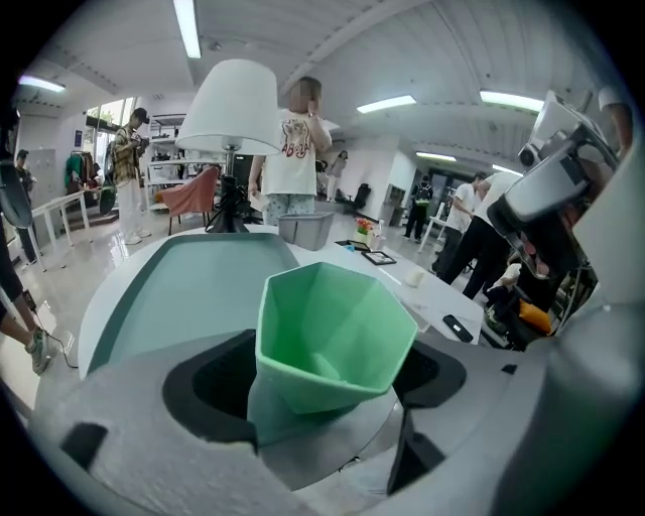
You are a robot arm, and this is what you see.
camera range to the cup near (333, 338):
118 millimetres
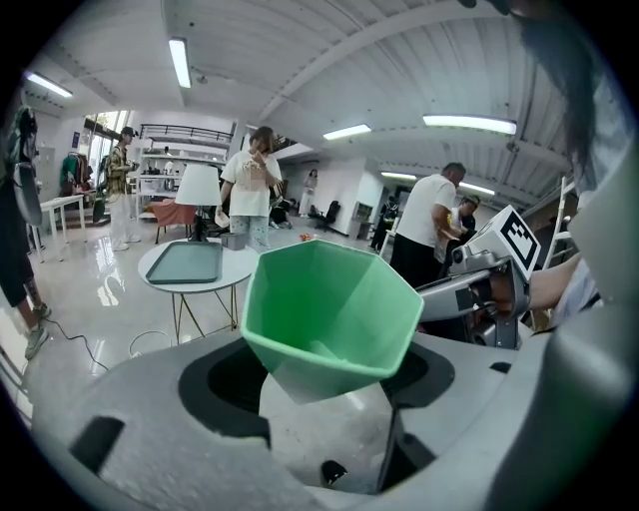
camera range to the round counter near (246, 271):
510 millimetres
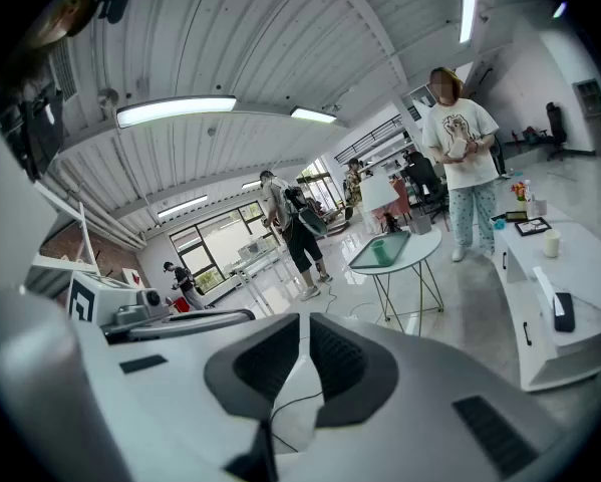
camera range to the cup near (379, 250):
546 millimetres
